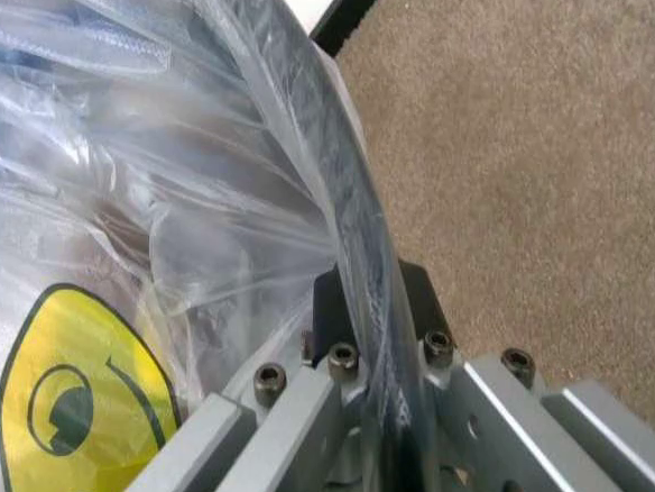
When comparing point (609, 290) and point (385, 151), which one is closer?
point (609, 290)

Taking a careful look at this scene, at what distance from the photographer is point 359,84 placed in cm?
49.5

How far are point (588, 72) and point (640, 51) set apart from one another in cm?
4.0

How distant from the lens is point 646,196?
31.5cm

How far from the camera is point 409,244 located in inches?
16.55

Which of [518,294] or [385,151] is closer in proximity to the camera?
[518,294]

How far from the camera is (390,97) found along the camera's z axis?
0.468 m

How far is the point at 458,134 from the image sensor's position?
41.5cm

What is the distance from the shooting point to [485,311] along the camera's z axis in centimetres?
36.6

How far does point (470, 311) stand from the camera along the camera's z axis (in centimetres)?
37.3

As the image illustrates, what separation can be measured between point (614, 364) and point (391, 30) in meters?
0.373

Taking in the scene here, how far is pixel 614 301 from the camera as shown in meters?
0.313

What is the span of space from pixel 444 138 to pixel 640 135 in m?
0.175

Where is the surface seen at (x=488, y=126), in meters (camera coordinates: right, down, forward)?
(0.175, -0.097, 0.399)

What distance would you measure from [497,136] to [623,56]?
0.116 meters

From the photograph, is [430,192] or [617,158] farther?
[430,192]

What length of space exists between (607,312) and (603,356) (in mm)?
28

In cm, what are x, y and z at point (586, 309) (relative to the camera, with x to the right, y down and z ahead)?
(23.0, 4.2, 32.3)

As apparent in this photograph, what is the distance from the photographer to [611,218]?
32.5cm

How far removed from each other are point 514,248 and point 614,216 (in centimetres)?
8.3

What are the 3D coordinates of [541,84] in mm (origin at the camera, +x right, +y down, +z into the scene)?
(221, -125, 378)
